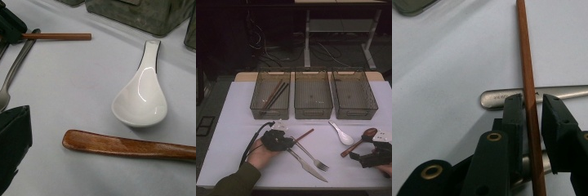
What distance separates the brown chopstick near column 525, row 61 from the spot at column 512, row 33? Give it in millimetres.

35 mm.

camera to the brown chopstick near column 525, row 61 distance pls
Give it in millimetres.

122 mm.

Less than 60 mm from the camera: is that where the spot at column 548, row 126 is? (yes/no)

No.

